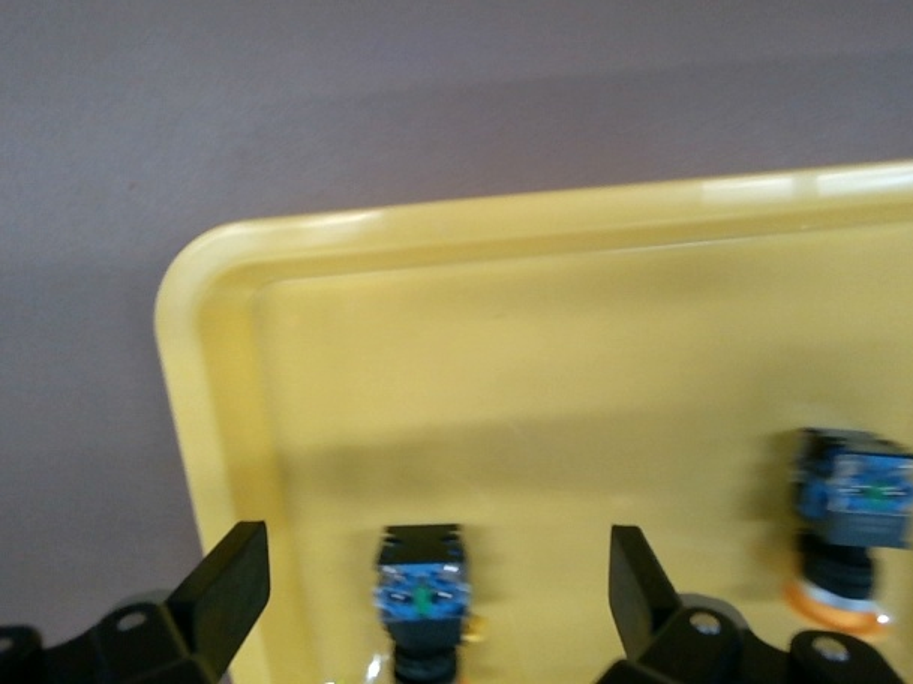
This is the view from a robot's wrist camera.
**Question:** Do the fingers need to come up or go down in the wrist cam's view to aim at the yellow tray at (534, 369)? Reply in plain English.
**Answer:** Shift up.

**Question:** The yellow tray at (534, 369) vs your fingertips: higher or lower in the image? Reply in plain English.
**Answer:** In the image, the yellow tray at (534, 369) appears higher than the fingertips.

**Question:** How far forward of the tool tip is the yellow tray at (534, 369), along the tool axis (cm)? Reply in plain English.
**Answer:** Still 8.1 cm.

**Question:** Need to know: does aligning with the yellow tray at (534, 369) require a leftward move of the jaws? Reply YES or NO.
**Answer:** NO.

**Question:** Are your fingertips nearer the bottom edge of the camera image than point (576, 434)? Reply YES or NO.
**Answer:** YES.

